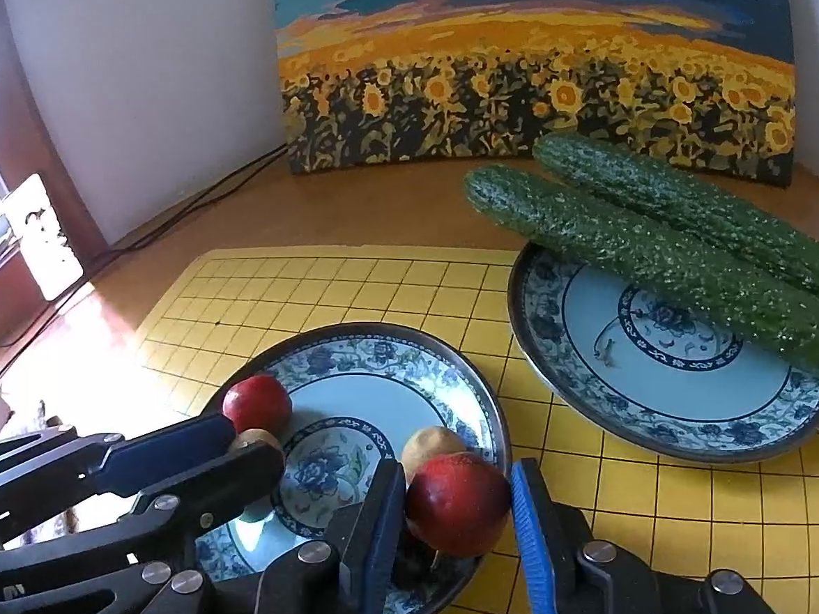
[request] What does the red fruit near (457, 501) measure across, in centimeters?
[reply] 3.0 cm wide.
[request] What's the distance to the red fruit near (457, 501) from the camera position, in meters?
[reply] About 0.114 m.
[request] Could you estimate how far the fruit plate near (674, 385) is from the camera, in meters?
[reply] Roughly 0.169 m from the viewpoint.
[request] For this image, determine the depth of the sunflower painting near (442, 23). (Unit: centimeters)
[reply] It's 28.7 cm away.
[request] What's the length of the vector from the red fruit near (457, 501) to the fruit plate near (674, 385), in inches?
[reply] I get 4.4 in.
